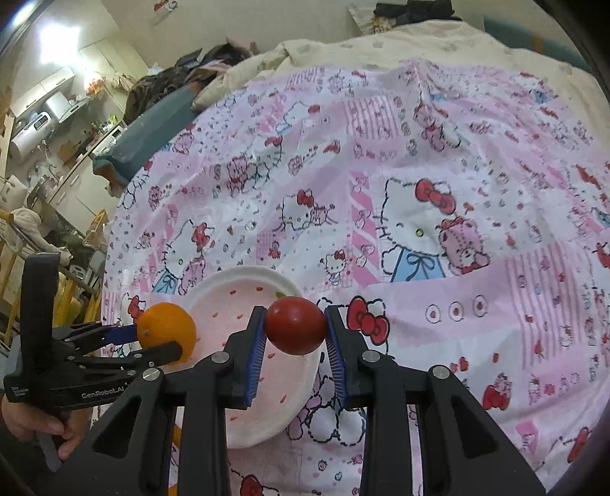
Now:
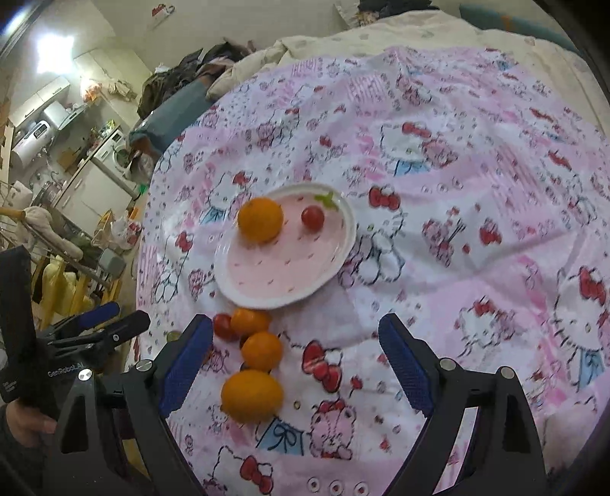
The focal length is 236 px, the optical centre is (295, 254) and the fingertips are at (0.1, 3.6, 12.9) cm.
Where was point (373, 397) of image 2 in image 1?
out of view
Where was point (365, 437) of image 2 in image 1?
out of view
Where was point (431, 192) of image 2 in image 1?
[439, 318]
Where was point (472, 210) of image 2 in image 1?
[487, 362]
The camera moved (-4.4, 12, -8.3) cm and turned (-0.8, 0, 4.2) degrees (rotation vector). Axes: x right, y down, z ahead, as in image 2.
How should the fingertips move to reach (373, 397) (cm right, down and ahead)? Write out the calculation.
Same point in image 1: out of view, so can't triangulate
Estimated depth ≈ 17.0 cm
Right of the camera ≈ 6.8 cm
Down from the camera ≈ 12.5 cm
From the fingertips = (right, down, depth) − fingertips = (6.8, 12.5, 17.0) − (0.1, 3.6, 12.9) = (6.7, 8.9, 4.1) cm
Between the fingers? no
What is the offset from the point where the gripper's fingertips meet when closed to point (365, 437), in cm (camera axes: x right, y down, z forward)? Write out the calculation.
Same point in image 1: out of view, so can't triangulate
Estimated depth ≈ 14.9 cm
Right of the camera ≈ 6.0 cm
Down from the camera ≈ 15.7 cm
From the fingertips = (right, down, depth) − fingertips = (6.0, 15.7, 14.9) − (0.1, 3.6, 12.9) = (5.9, 12.1, 2.0) cm
Between the fingers? no
